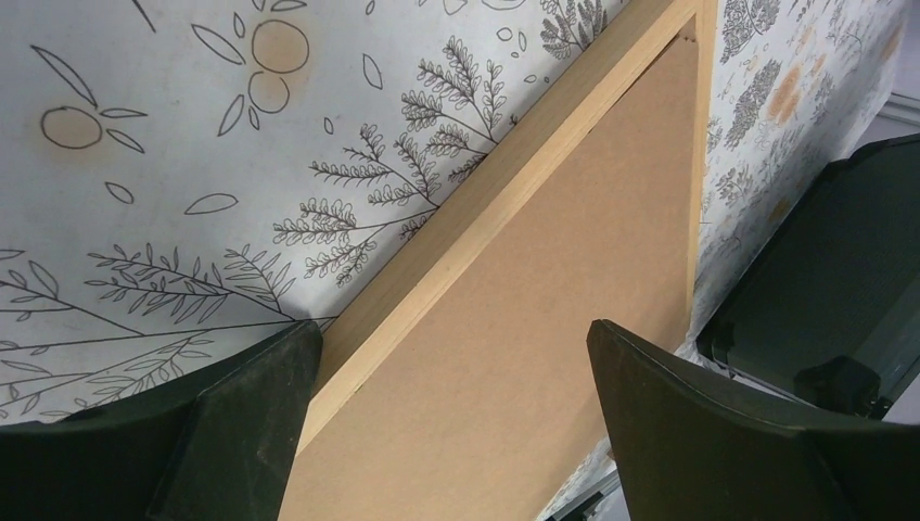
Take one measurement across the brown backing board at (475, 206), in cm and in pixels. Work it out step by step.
Actual size ≈ 2.2 cm
Edge pixels: (457, 190), (502, 230)
Size in pixels = √((502 − 457)² + (230 − 190)²) = 60 px
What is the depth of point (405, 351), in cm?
17.3
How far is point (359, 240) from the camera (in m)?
0.14
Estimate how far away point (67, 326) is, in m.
0.10
